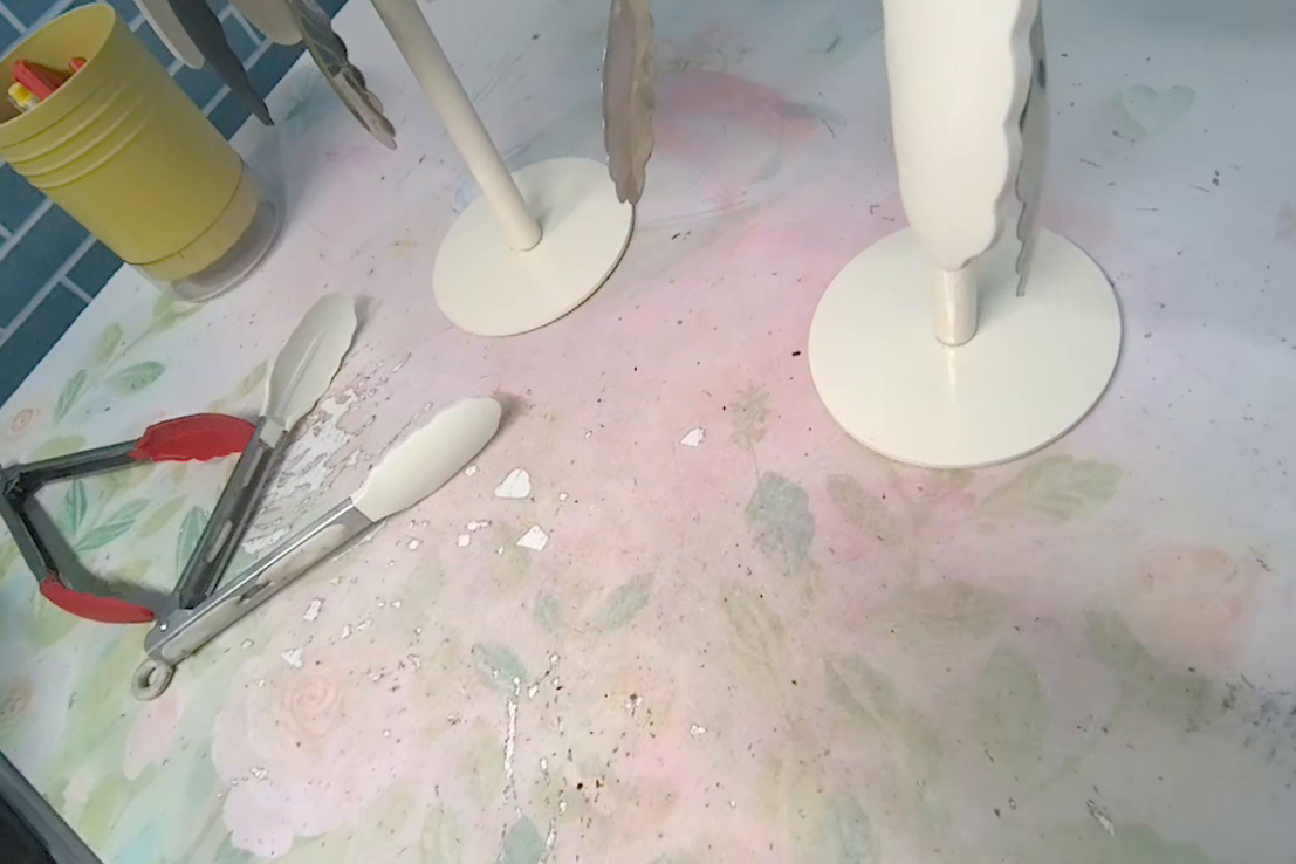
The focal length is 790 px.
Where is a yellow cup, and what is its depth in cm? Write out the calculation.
Location: (117, 146)
Edge pixels: (68, 212), (174, 83)
Span in pixels = √((174 − 68)² + (212 − 83)²) = 167 px
Actual span ≈ 10.6 cm
Depth = focal length × actual span ÷ span in pixels = 790 × 10.6 ÷ 167 = 50.1 cm
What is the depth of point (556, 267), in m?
0.490
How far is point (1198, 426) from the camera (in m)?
0.329
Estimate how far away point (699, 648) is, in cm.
35.0
